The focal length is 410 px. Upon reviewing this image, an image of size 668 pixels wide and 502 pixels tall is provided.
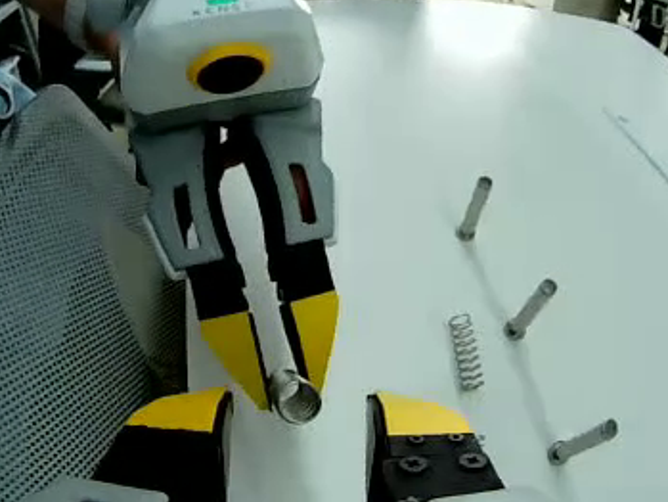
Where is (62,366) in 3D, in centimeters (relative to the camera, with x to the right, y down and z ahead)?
(-15.6, 7.4, 19.5)

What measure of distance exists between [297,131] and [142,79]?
73mm

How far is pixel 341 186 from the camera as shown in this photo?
0.353 metres

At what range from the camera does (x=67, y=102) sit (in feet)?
0.747

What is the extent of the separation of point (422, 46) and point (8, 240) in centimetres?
58.2

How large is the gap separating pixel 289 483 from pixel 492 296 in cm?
19.2

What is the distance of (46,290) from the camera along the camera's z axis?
20.0 centimetres

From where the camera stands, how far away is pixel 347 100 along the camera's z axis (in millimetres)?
441

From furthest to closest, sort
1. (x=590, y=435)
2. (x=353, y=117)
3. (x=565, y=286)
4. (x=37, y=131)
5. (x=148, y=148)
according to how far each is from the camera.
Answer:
(x=353, y=117) > (x=565, y=286) > (x=37, y=131) > (x=590, y=435) > (x=148, y=148)

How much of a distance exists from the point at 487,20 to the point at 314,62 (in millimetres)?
737

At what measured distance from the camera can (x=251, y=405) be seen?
0.764 ft

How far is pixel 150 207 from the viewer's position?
0.497ft

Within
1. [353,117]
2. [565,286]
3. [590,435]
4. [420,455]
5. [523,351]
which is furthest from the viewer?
[353,117]

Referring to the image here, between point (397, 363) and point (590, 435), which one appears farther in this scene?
point (397, 363)

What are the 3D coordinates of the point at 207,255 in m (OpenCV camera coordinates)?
(-0.050, 0.003, 0.157)

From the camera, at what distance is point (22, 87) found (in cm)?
20.1

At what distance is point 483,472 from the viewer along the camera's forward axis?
0.244ft

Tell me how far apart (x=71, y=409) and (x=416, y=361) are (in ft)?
0.706

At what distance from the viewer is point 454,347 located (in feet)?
0.867

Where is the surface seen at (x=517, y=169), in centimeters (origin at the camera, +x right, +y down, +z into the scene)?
(19.1, -7.8, 38.2)

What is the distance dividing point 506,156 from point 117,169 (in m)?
0.371

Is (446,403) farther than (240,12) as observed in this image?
Yes

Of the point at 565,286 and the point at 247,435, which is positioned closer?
the point at 247,435
